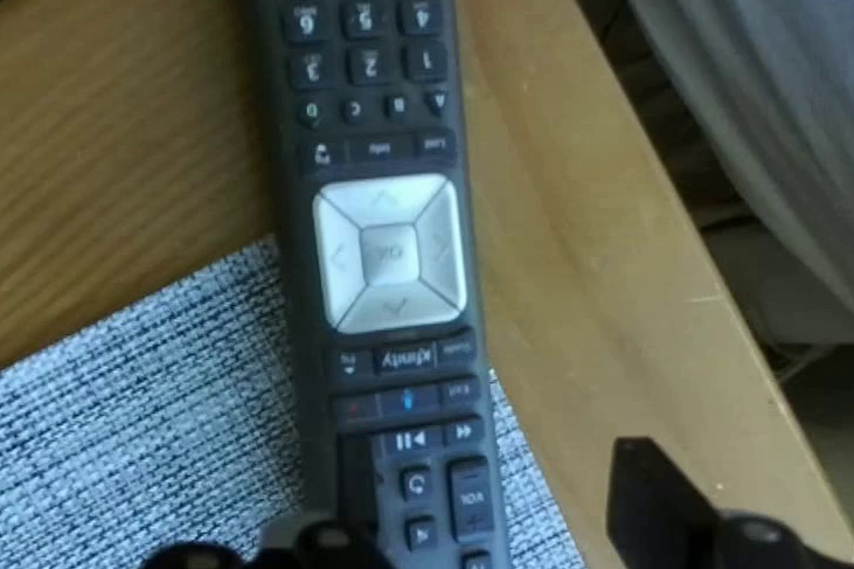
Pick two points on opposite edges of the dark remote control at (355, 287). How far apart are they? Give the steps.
Physical size ≈ 4.5 cm
Opposite edges: (287, 294), (476, 275)
Size in pixels = √((476 - 287)² + (294 - 275)²) = 190 px
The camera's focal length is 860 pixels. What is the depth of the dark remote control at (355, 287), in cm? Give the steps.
Distance = focal length · physical size / size in pixels = 860 · 4.5 / 190 = 20.4 cm
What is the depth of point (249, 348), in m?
0.22
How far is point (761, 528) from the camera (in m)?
0.13
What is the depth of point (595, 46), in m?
0.23
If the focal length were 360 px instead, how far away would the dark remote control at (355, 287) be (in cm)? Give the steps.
Distance = focal length · physical size / size in pixels = 360 · 4.5 / 190 = 8.5 cm
